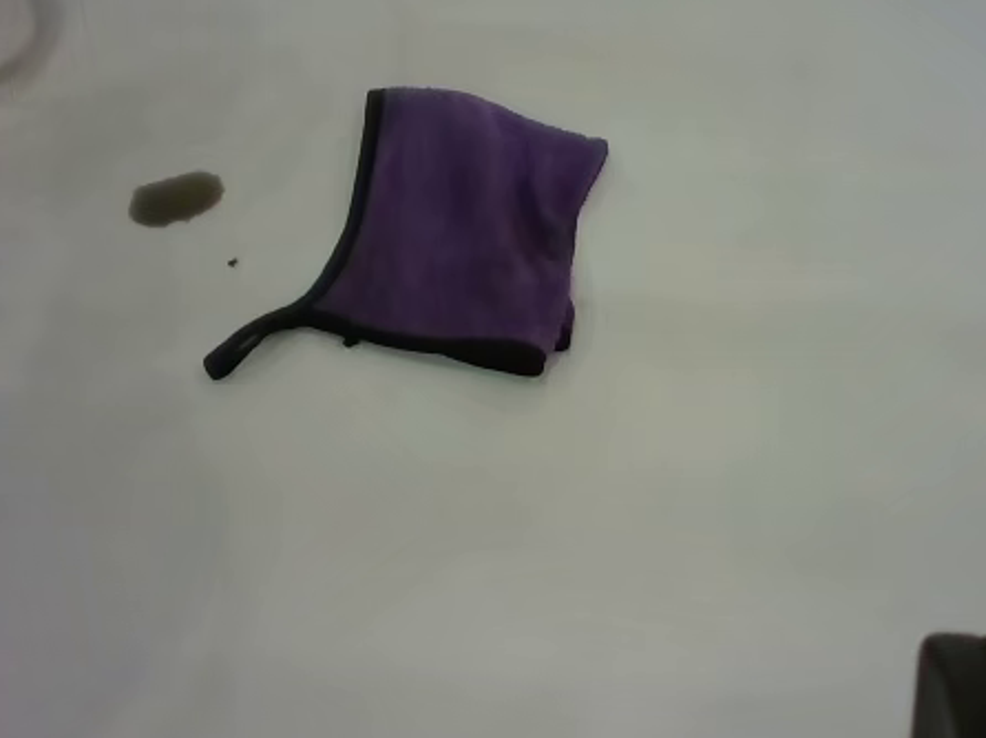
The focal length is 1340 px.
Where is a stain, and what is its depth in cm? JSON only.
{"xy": [175, 199], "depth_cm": 59.4}
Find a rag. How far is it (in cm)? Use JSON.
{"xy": [465, 228], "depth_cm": 56.6}
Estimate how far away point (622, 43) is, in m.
0.630
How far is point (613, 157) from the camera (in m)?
0.595
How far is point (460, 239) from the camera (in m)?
0.564
